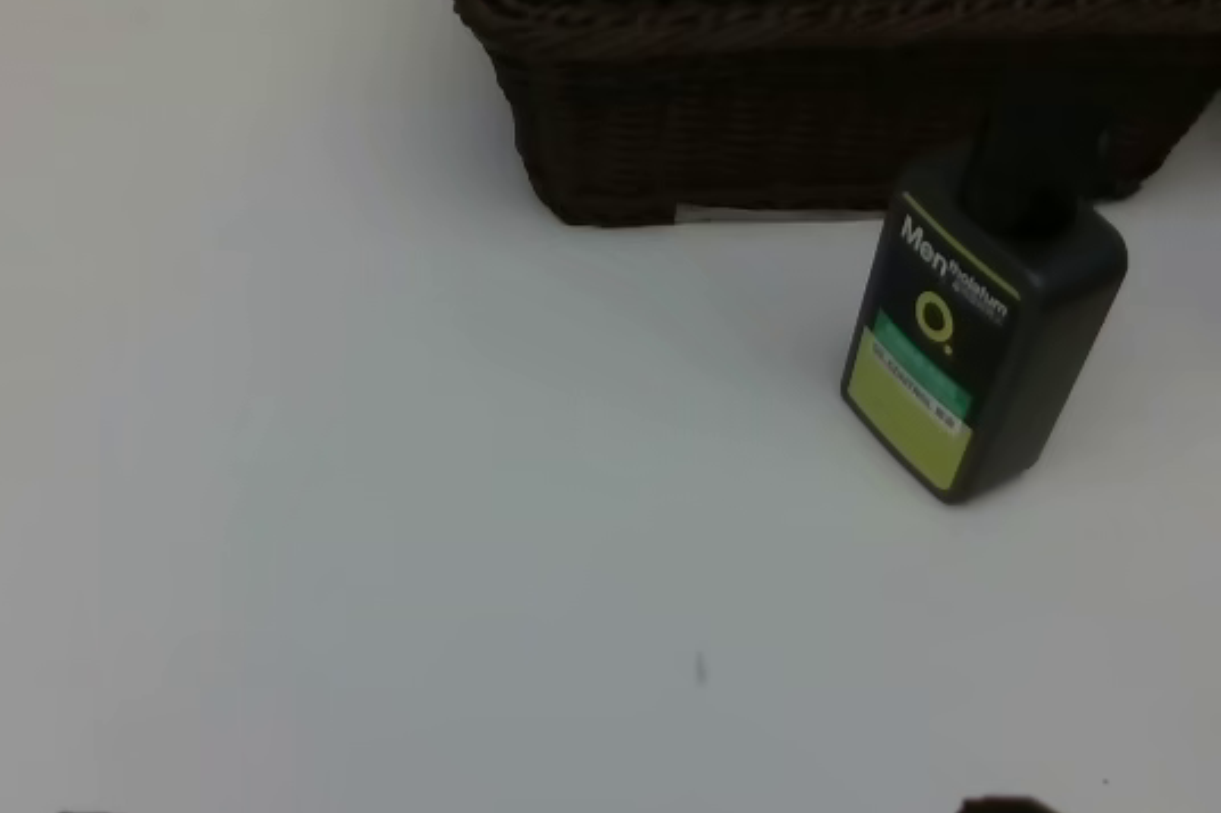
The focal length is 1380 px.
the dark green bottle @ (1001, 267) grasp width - 6 centimeters
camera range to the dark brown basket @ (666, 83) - 46 centimeters
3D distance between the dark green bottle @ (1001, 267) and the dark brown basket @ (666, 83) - 14 centimeters
